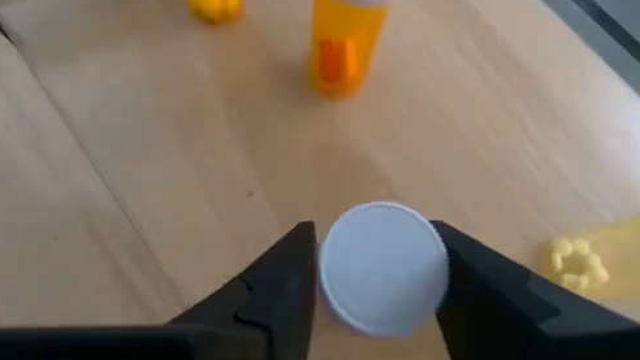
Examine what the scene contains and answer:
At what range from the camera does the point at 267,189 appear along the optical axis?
149 millimetres

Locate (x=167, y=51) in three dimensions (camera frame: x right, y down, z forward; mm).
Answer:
(-58, -49, 161)

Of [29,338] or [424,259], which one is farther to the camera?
[424,259]

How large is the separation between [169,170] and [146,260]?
0.031 m

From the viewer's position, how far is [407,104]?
0.534ft

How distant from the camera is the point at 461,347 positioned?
0.084m

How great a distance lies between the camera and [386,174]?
15.3 cm

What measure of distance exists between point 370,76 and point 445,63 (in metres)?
0.033

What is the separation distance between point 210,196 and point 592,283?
5.29 inches

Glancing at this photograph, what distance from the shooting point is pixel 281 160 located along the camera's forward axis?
152 millimetres

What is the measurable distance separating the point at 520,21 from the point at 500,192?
0.082 meters

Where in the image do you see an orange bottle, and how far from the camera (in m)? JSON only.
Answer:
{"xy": [357, 9], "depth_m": 0.115}

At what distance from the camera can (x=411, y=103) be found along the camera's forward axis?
163mm

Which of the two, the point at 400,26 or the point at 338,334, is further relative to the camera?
the point at 400,26

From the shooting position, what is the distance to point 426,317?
82 millimetres

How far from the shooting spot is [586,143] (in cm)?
16.5

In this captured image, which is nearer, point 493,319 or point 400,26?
point 493,319

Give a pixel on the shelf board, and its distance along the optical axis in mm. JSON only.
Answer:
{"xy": [108, 165], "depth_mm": 148}

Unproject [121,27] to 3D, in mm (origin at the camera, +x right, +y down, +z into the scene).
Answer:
(-76, -59, 163)
